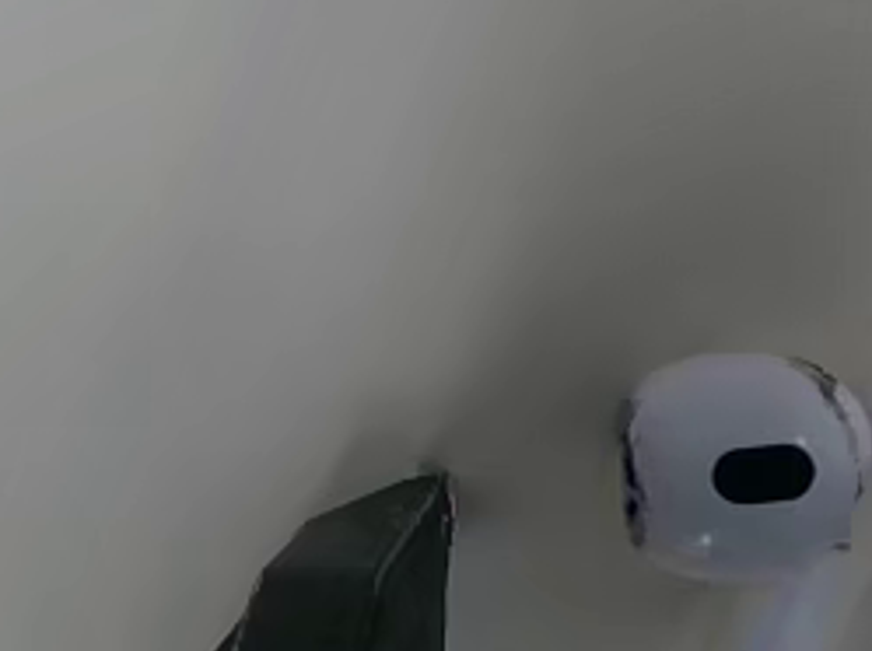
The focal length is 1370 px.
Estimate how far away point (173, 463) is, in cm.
10.0
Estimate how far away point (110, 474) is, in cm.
9.9
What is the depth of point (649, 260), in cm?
9.6
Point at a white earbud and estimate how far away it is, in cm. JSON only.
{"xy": [744, 442], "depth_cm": 9.4}
